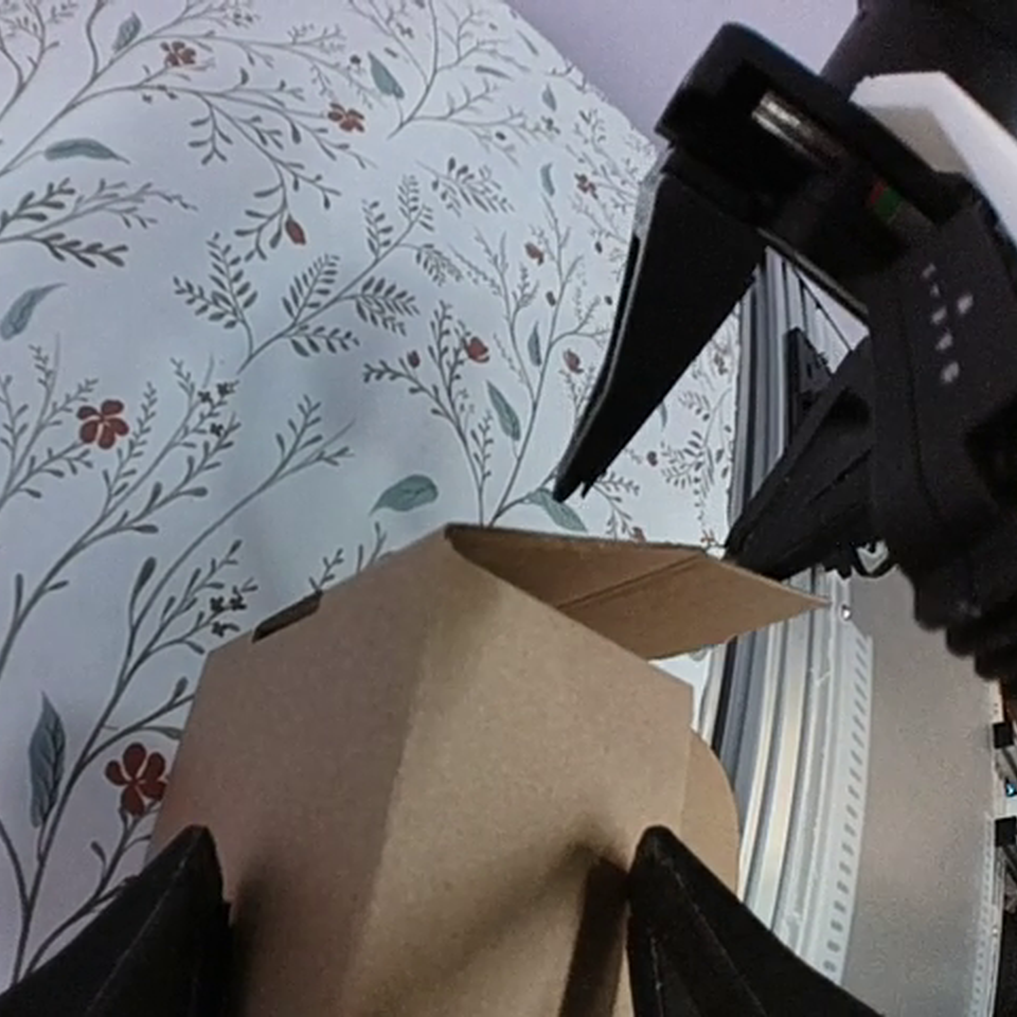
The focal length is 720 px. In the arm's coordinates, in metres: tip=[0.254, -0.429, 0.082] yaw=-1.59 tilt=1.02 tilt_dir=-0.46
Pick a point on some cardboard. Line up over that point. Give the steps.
Cardboard: pixel (426, 763)
Going straight down, the gripper lands at: (426, 871)
Error right in the image ~ -0.013 m
Error up in the image ~ 0.015 m
Image right, in the arm's axes = (cos(yaw), sin(yaw)) = (cos(-1.59), sin(-1.59)) = (-0.019, -1.000)
Image up, in the arm's axes = (-sin(yaw), cos(yaw)) = (1.000, -0.019)
Move = error right * image right + error up * image up = -0.013 * (-0.019, -1.000) + 0.015 * (1.000, -0.019) = (0.015, 0.013) m
New position = tip + move = (0.254, -0.429) + (0.015, 0.013) = (0.269, -0.416) m
Distance to move = sqrt(0.015**2 + 0.013**2) = 0.01985 m
Lined up to begin with (within 0.02 m)? 0.01985 < 0.02, so yes
